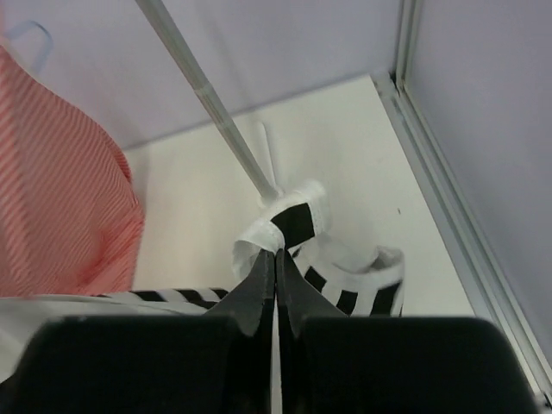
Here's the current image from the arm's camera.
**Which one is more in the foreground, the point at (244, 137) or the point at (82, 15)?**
The point at (82, 15), by the look of it.

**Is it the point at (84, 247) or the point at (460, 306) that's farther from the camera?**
The point at (84, 247) sits farther back.

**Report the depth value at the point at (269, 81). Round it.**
28 in.

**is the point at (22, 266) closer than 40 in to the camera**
Yes

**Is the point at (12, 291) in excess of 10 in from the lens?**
Yes

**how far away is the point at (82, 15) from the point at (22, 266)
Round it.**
roughly 16 in

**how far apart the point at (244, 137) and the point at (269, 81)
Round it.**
I get 5 in.

